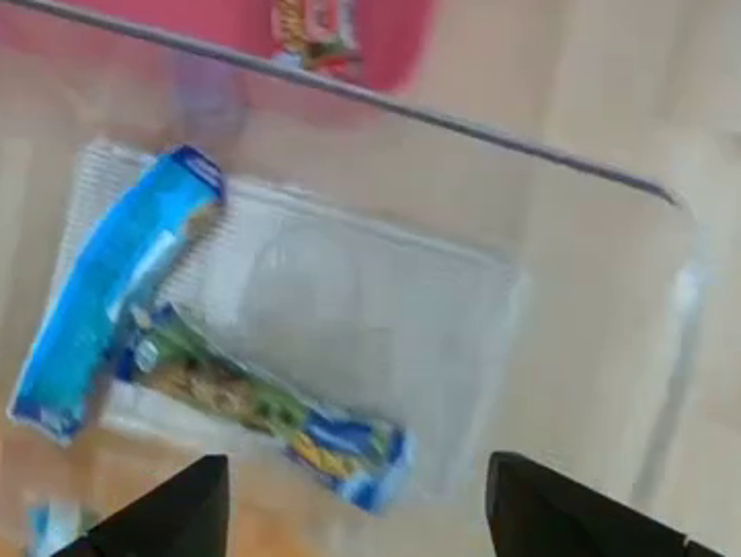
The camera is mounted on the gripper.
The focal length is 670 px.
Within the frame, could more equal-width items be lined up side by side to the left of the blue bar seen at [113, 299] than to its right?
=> no
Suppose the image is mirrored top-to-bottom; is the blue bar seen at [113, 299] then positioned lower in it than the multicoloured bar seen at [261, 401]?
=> yes
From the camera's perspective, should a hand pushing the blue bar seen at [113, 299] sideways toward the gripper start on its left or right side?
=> left
